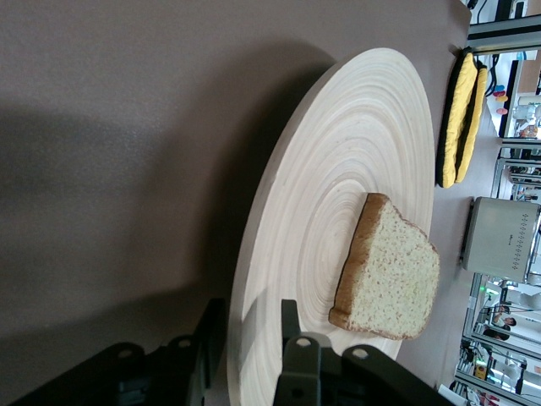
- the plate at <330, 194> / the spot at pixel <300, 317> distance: 9.1cm
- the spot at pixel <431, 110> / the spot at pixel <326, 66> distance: 32.3cm
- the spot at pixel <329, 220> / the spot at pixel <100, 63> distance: 17.7cm
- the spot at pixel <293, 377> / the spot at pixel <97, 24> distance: 13.5cm
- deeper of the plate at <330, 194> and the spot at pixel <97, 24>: the plate at <330, 194>
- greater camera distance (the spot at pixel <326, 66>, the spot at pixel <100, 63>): the spot at pixel <326, 66>
